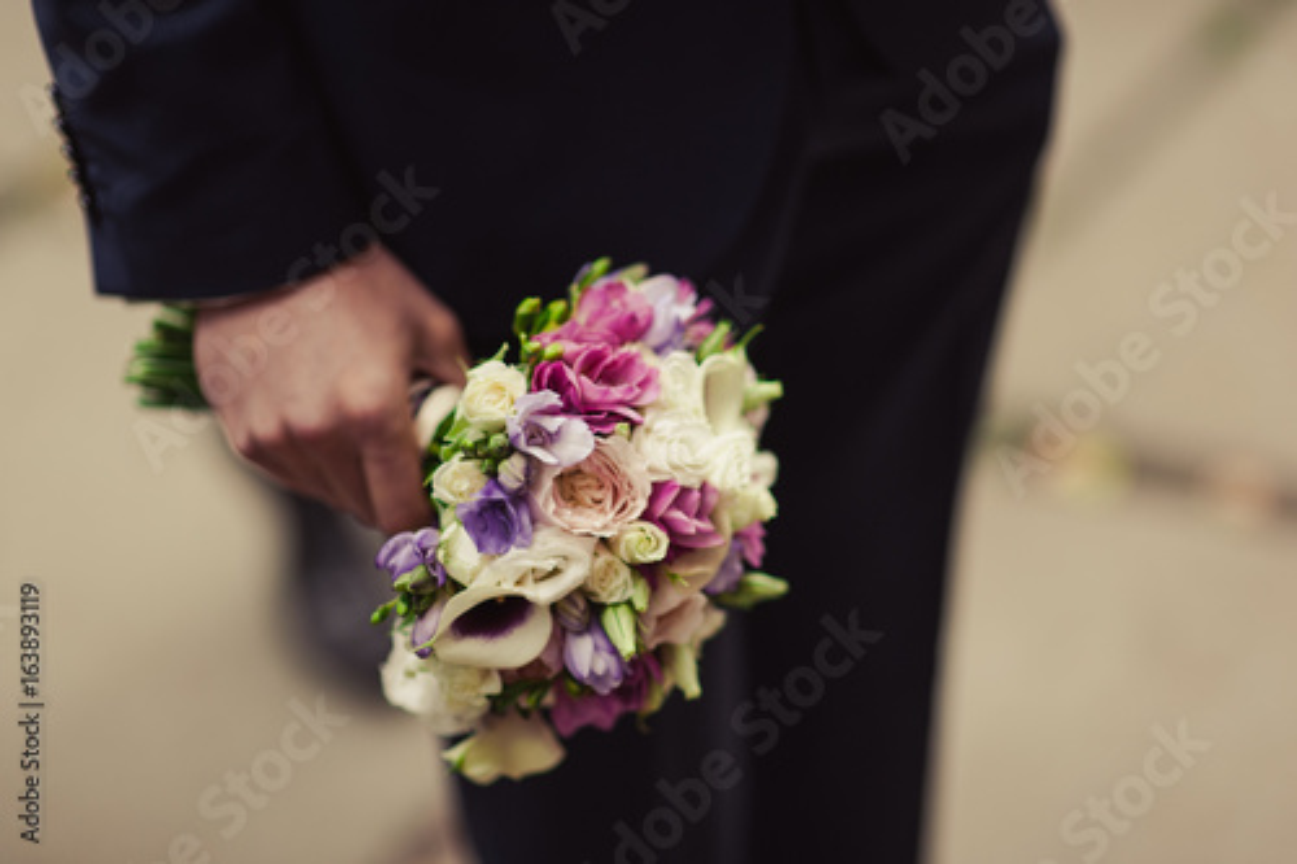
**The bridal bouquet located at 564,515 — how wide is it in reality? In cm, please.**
20.8 cm

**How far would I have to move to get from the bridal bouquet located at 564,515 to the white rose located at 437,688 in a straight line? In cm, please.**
10.9 cm

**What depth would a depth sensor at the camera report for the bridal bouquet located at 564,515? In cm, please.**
84.5 cm

